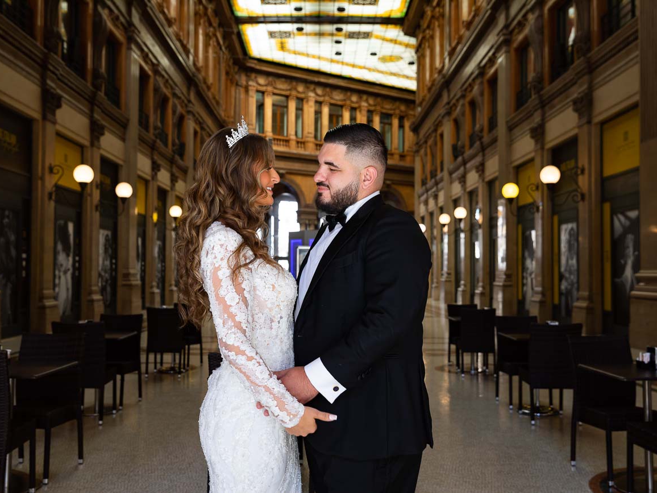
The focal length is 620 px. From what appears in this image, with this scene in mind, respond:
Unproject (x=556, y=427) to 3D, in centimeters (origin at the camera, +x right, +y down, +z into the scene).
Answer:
(190, 152, 523)

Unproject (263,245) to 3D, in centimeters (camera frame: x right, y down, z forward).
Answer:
(-21, 0, 201)

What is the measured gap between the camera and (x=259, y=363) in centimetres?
185

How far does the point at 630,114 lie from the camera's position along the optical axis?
8.88m

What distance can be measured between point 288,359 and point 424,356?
7.29 m

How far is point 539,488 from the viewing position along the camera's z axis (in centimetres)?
379

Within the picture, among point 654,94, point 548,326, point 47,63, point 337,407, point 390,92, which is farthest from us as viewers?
point 390,92

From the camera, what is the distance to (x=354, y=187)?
1992 mm

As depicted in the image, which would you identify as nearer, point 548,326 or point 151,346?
point 548,326

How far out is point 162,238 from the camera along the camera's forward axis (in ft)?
57.4

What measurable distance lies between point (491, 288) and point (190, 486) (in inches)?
511

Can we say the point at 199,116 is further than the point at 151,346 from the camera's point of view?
Yes

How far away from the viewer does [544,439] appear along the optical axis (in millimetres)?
4870

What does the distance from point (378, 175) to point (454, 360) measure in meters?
7.27

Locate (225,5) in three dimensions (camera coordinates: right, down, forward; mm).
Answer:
(-3653, -8558, 22212)

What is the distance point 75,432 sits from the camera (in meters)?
5.01

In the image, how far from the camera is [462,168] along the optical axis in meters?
18.7

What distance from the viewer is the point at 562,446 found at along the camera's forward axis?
469 centimetres

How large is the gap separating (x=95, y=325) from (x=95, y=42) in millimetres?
8127

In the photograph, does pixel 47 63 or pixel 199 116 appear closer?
pixel 47 63

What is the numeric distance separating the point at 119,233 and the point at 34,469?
10187mm

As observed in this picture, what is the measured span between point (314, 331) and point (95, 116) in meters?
10.9

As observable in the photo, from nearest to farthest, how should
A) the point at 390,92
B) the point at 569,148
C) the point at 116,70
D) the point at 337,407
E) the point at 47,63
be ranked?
the point at 337,407 → the point at 47,63 → the point at 569,148 → the point at 116,70 → the point at 390,92
